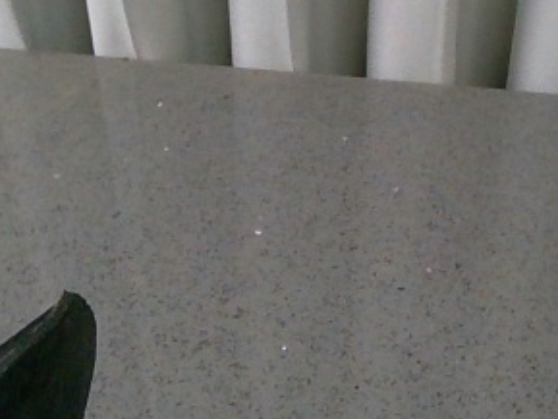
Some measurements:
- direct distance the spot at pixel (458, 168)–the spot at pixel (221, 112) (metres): 0.21
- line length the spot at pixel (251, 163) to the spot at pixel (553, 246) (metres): 0.23
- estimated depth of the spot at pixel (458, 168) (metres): 0.57
